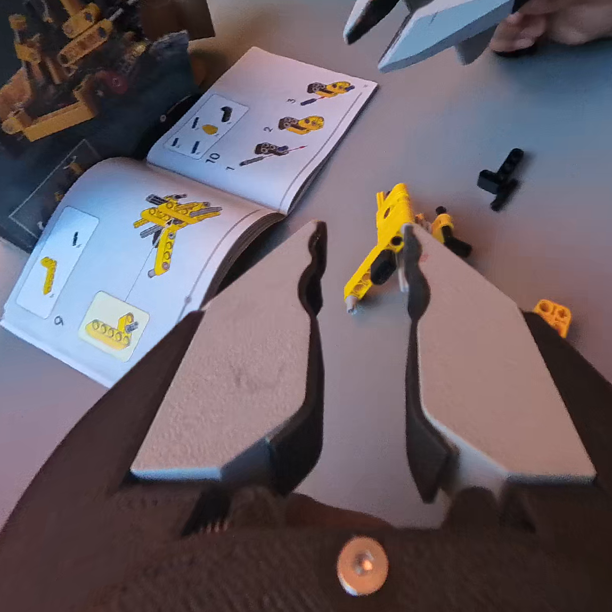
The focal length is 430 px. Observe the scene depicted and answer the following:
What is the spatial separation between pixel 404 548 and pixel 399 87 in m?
0.285

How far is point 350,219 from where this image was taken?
235 millimetres

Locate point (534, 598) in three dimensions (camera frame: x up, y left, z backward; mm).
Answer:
(-32, -26, -47)

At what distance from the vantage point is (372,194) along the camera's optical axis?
23.9 cm

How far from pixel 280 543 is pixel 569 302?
0.193 metres

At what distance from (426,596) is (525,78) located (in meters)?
0.308

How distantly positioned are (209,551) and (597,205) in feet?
0.806

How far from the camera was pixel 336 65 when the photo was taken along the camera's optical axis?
11.37 inches

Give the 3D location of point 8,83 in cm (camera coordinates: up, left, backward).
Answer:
(9.5, 12.2, -19.4)

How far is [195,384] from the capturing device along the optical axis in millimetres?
83

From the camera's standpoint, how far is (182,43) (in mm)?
229

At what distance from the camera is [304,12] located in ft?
1.047

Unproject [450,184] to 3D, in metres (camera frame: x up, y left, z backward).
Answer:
(0.071, -0.085, -0.232)

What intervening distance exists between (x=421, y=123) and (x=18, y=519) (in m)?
0.262

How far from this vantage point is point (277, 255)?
0.115 meters

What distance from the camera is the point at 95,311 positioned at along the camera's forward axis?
219mm

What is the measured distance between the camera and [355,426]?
0.190 meters
